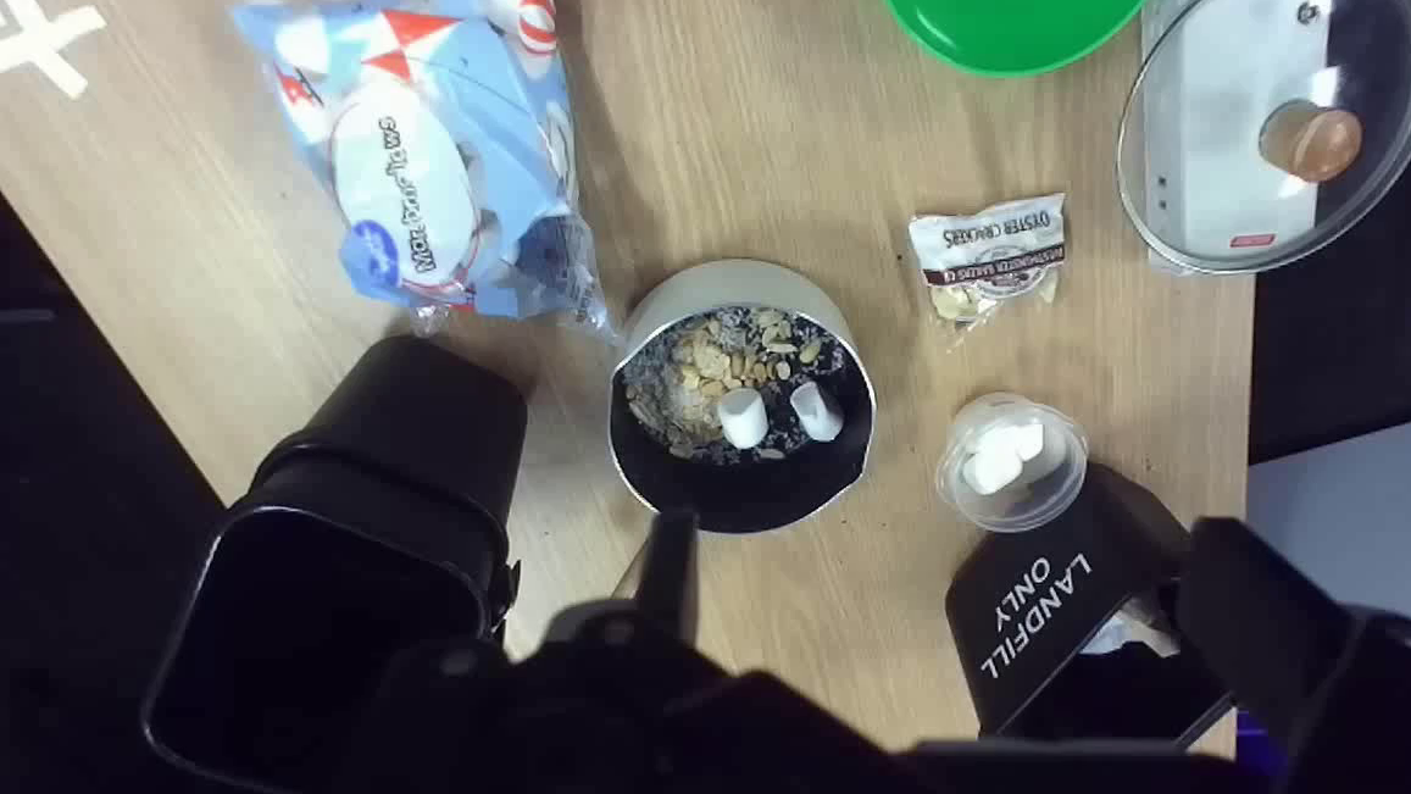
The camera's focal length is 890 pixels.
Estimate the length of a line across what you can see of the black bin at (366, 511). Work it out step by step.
Physical size: about 25.3 cm
Edge pixels: (249, 787), (469, 364)
Size in pixels = sqrt((469 - 249)^2 + (787 - 364)^2) = 477 px
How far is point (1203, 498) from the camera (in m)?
0.704
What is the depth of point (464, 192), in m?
0.455
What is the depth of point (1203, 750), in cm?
85.9
